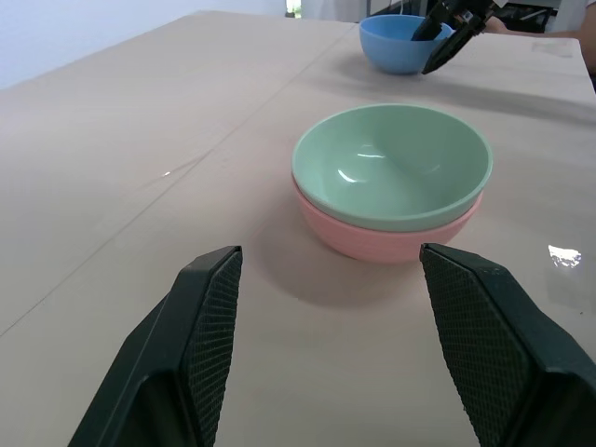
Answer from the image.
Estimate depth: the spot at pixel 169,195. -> Approx. 13.7 inches
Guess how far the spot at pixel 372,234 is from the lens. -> Approx. 8.6 inches
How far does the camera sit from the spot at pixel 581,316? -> Approx. 9.0 inches
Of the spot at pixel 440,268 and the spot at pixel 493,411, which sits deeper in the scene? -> The spot at pixel 440,268
